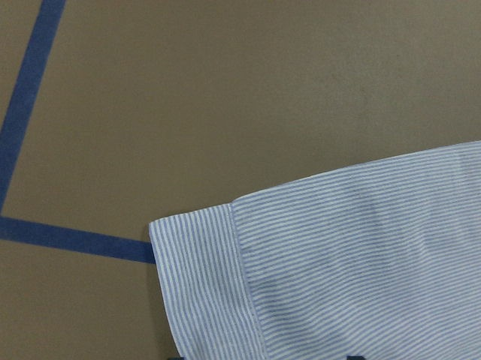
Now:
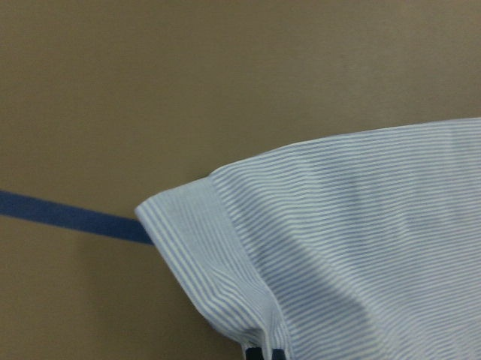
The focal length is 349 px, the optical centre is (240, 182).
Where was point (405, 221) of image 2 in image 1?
[423, 242]
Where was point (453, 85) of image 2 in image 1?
[458, 111]
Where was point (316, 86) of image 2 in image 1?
[332, 121]
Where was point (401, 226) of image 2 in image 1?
[420, 248]
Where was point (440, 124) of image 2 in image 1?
[449, 149]
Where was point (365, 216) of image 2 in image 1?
[386, 240]
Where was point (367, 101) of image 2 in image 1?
[380, 131]
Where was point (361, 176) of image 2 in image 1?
[380, 202]
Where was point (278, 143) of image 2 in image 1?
[301, 176]
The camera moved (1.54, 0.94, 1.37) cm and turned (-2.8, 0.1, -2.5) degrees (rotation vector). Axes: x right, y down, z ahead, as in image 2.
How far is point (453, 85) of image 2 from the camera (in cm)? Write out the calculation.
Same point in image 1: (458, 111)
Lens distortion: small
With the camera's turn undone = (458, 111) rotated by (2.8, -0.1, 2.5) degrees = (463, 103)
Shift in y = 103 − 85 = 18 px
Pixels from centre = 103 − 182 = -79 px
Depth = (focal length × move down − pixels from centre × move ahead) ÷ shift = (349 × 0.94 − (-79) × 1.37) ÷ 18 = (328.06 − (-108.23)) ÷ 18 = 436.29 ÷ 18 = 24.2 cm
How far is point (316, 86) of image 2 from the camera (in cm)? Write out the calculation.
Same point in image 1: (332, 121)
Lens distortion: small
With the camera's turn undone = (332, 121) rotated by (2.8, -0.1, 2.5) degrees = (335, 107)
Shift in y = 107 − 86 = 21 px
Pixels from centre = 107 − 182 = -75 px
Depth = (focal length × move down − pixels from centre × move ahead) ÷ shift = (349 × 0.94 − (-75) × 1.37) ÷ 21 = (328.06 − (-102.75)) ÷ 21 = 430.81 ÷ 21 = 20.5 cm
